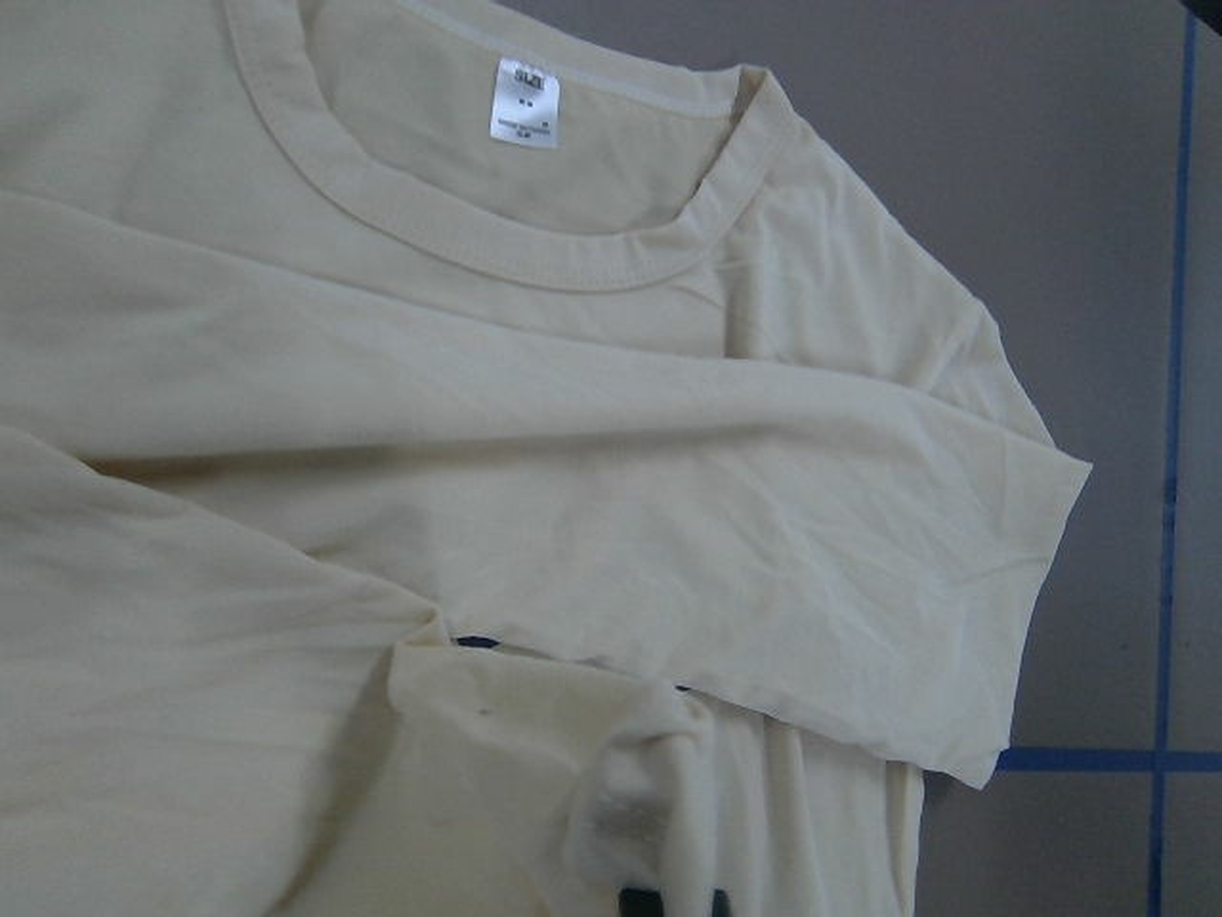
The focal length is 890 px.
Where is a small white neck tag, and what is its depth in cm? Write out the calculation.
Pixel: (527, 90)
Endpoints: (522, 144), (531, 68)
Span in pixels = √((531 − 522)² + (144 − 68)²) = 77 px
Actual span ≈ 2.4 cm
Distance = focal length × actual span ÷ span in pixels = 890 × 2.4 ÷ 77 = 27.7 cm
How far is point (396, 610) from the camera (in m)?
0.233
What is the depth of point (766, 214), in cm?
31.4
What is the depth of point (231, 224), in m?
0.223
